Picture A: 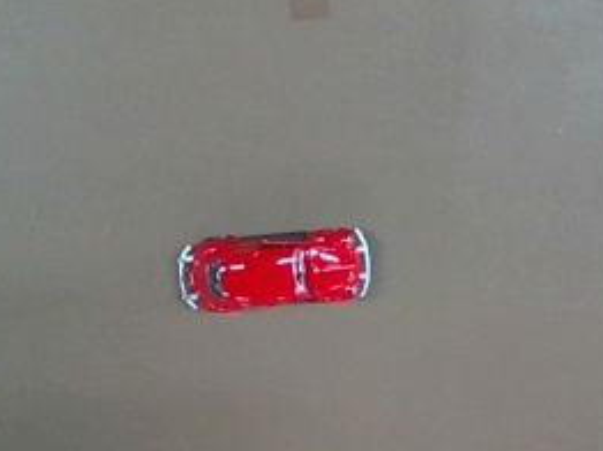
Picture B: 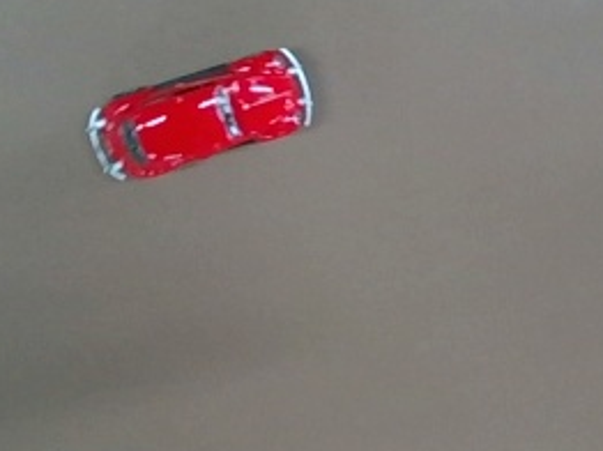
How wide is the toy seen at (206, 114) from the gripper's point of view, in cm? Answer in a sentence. The real width of the toy seen at (206, 114) is roughly 4 centimeters.
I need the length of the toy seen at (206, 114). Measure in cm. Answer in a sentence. In real life, the toy seen at (206, 114) is about 12 centimeters long.
